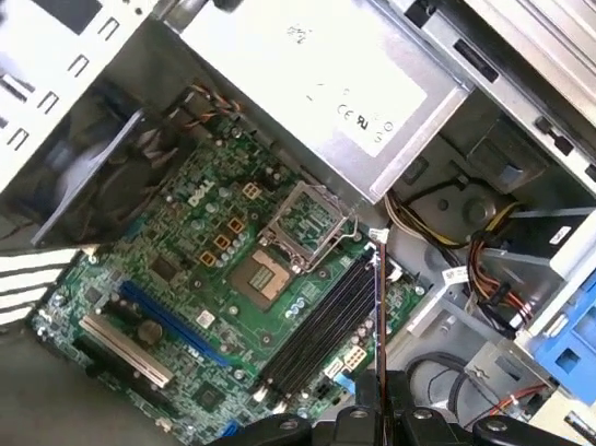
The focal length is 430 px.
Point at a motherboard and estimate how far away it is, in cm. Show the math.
Pixel: (224, 316)
Endpoints: (147, 414), (317, 185)
Size in pixels = √((317 − 147)² + (414 − 185)²) = 285 px
Physical size ≈ 24.8 cm
Distance from the camera = focal length × physical size ÷ size in pixels = 430 × 24.8 ÷ 285 = 37.4 cm
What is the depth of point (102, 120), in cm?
22.1
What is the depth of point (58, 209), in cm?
21.7
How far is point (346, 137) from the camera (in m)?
0.222
